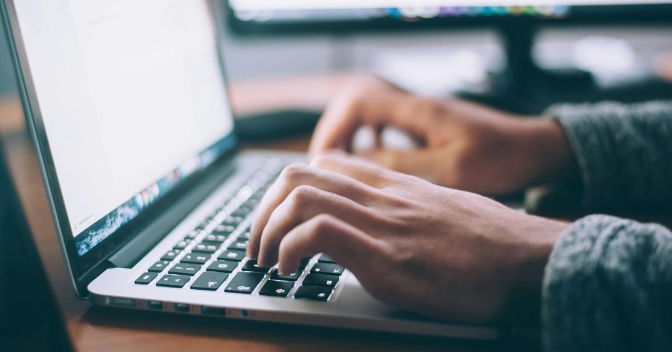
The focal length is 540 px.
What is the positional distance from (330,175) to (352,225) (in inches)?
1.9

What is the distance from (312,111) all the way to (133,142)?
39cm

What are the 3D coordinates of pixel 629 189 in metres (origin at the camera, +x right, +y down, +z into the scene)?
(0.28, 0.01, 0.51)

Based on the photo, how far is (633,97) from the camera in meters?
0.78

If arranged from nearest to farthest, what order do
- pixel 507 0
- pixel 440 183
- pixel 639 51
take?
pixel 440 183
pixel 507 0
pixel 639 51

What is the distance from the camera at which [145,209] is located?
45 centimetres

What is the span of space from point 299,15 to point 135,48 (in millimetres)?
362

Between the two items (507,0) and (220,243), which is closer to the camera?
(220,243)

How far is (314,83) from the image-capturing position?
1046 mm

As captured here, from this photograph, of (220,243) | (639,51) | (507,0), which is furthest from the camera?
(639,51)

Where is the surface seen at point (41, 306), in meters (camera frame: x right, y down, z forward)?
(-0.20, 0.09, 0.37)

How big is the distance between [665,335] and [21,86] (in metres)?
0.41

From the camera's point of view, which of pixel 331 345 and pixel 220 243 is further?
pixel 220 243

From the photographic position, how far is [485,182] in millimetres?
557

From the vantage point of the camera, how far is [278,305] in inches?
13.3

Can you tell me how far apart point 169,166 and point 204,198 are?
48 millimetres

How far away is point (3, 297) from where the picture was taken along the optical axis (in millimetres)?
377

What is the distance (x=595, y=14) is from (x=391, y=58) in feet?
1.25

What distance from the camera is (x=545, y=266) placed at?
332mm

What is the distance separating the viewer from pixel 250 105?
0.91 m

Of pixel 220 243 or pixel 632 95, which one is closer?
pixel 220 243

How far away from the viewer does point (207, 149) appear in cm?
59

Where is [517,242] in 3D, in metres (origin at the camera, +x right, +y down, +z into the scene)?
(0.12, 0.04, 0.34)
